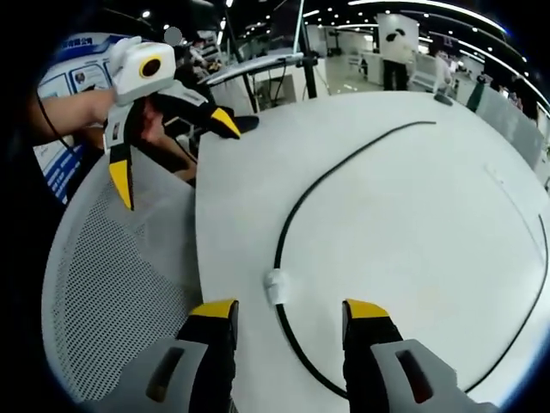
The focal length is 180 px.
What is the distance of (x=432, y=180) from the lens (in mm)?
211

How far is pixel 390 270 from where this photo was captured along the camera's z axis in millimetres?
154

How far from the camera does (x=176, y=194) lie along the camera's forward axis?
0.876 feet

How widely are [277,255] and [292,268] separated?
0.020 metres

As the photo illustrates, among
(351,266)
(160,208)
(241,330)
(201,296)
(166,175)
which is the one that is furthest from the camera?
(166,175)

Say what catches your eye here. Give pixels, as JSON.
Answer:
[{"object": "grey mesh chair", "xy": [112, 293]}]

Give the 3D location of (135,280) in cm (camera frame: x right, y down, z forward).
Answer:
(-17.0, 7.6, 14.8)

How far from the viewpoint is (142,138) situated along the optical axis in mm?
175

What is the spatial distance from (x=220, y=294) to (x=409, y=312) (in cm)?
19.2

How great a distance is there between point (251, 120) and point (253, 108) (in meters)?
1.216

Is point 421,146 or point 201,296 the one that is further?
point 421,146

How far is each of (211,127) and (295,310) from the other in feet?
0.745

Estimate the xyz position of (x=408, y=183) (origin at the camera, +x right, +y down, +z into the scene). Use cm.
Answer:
(18.1, -4.4, 21.6)

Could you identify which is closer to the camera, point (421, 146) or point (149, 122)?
point (149, 122)

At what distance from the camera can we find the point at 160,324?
14.0 cm

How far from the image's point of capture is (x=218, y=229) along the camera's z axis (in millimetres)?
225

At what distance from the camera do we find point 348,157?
0.263 m

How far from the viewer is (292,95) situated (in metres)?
1.713
